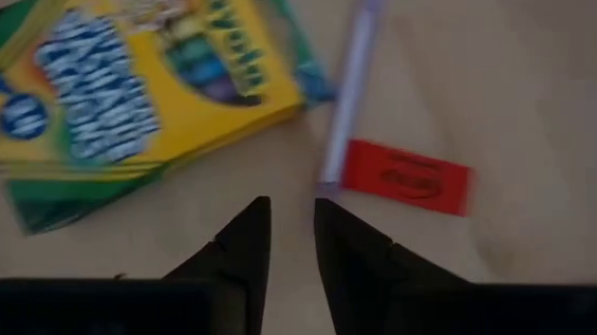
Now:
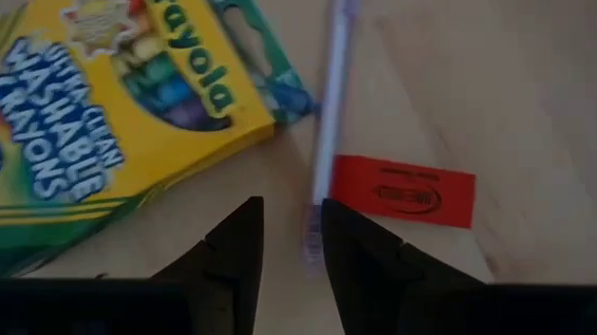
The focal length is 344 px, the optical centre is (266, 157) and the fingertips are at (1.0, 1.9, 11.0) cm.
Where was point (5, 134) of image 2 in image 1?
[51, 96]
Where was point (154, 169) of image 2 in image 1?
[187, 138]
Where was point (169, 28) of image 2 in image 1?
[210, 9]
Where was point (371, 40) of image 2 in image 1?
[389, 37]
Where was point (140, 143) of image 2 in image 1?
[175, 113]
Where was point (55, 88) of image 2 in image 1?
[99, 57]
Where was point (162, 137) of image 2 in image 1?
[195, 110]
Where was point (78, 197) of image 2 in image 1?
[115, 158]
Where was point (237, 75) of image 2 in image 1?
[271, 57]
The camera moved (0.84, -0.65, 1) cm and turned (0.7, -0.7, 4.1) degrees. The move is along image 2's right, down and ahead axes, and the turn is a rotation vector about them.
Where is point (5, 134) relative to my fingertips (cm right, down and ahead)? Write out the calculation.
Match in image 1: (51, 96)
Lens distortion: small
With the camera's turn undone = (51, 96) rotated by (-0.7, 0.7, -4.1) degrees = (54, 116)
Disparity in x = 54 - 5 = 49 px
Pixels from centre = 54 - 266 = -212 px
Depth = (focal length * move right - pixels from centre * move ahead) / disparity = (344 * 0.84 - (-212) * 1) / 49 = (288.96 - (-212)) / 49 = 500.96 / 49 = 10.2 cm
Right of the camera ~ -7.9 cm
Down from the camera ~ -0.7 cm
From the fingertips = (right, down, depth) - fingertips = (-7.9, -0.7, 10.2) - (1.0, 1.9, 11.0) = (-8.9, -2.6, -0.8) cm
Is that point where the fingertips would close? no
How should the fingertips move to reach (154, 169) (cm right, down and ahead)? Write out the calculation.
Match in image 1: (187, 138)
Lens distortion: small
With the camera's turn undone = (187, 138) rotated by (-0.7, 0.7, -4.1) degrees = (190, 148)
Disparity in x = 190 - 154 = 36 px
Pixels from centre = 190 - 266 = -76 px
Depth = (focal length * move right - pixels from centre * move ahead) / disparity = (344 * 0.84 - (-76) * 1) / 36 = (288.96 - (-76)) / 36 = 364.96 / 36 = 10.1 cm
Right of the camera = (x - centre x) * depth / focal length = (154 - 266) * 10.1 / 344 = -3.3 cm
Down from the camera = (y - centre y) * depth / focal length = (169 - 157) * 10.1 / 344 = 0.4 cm
From the fingertips = (right, down, depth) - fingertips = (-3.3, 0.4, 10.1) - (1.0, 1.9, 11.0) = (-4.3, -1.5, -0.9) cm
Is that point where the fingertips would close? maybe
